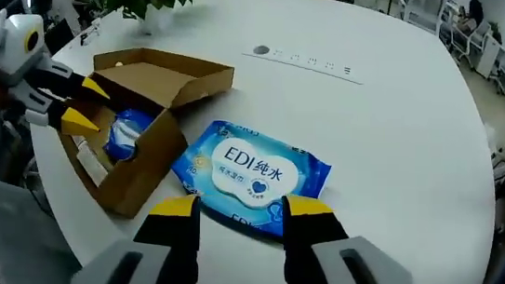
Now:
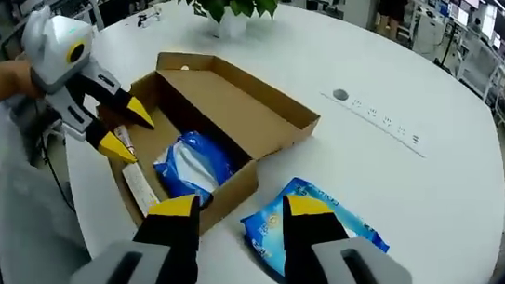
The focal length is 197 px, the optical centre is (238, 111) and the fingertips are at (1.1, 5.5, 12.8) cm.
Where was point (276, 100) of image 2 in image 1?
[196, 66]
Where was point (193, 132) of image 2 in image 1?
[128, 110]
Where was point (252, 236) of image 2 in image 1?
[182, 179]
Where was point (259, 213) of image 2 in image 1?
[184, 156]
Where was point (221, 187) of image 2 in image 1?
[142, 136]
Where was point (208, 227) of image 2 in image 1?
[153, 186]
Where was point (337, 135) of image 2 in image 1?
[258, 82]
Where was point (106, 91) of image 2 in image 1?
[61, 77]
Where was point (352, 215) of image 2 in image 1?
[275, 140]
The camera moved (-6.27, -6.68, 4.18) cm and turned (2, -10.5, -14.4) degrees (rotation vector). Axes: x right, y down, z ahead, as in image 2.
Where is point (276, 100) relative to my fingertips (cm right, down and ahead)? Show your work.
In image 1: (196, 66)
Lens distortion: too large to triangulate
Estimated depth ≈ 36.2 cm
Right of the camera = (x - centre x) * depth / focal length = (276 - 238) * 36.2 / 197 = 7.0 cm
Down from the camera = (y - centre y) * depth / focal length = (100 - 111) * 36.2 / 197 = -2.0 cm
From the fingertips = (right, down, depth) - fingertips = (7.0, -2.0, 36.2) - (1.1, 5.5, 12.8) = (5.9, -7.5, 23.4) cm
Between the fingers? no
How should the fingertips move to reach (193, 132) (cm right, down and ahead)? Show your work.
In image 1: (128, 110)
Lens distortion: too large to triangulate
Estimated depth ≈ 30.4 cm
Right of the camera ≈ -7.0 cm
Down from the camera ≈ 3.4 cm
From the fingertips = (right, down, depth) - fingertips = (-7.0, 3.4, 30.4) - (1.1, 5.5, 12.8) = (-8.1, -2.1, 17.6) cm
Between the fingers? no
